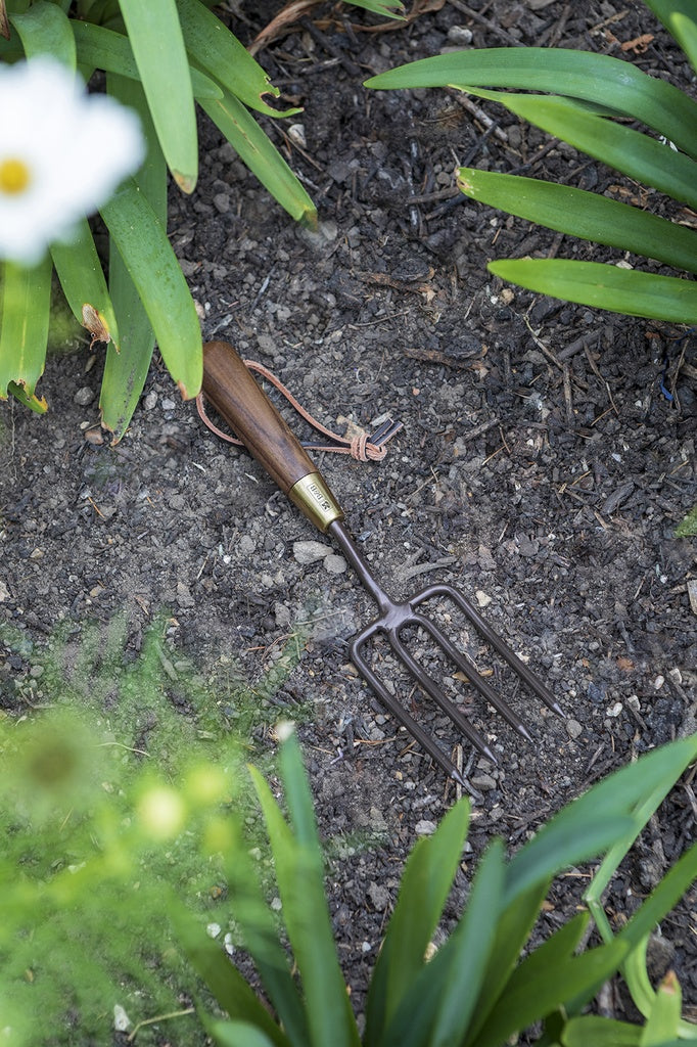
The green plant blade at pixel (x=122, y=284) closer than 200 centimetres to the lens? Answer: Yep.
The surface at (x=435, y=688) closer than 200 centimetres to the lens? Answer: Yep.
The dark wood grain handle at pixel (x=266, y=431) closer than 140 centimetres to the lens? Answer: Yep.
The fork tine at pixel (x=404, y=715) closer than 30 centimetres to the lens? Answer: Nope.
The leather cord knot closer than 200 centimetres to the lens? Answer: Yep.
The green leaf at pixel (x=157, y=284) closer than 200 centimetres to the lens? Answer: Yep.
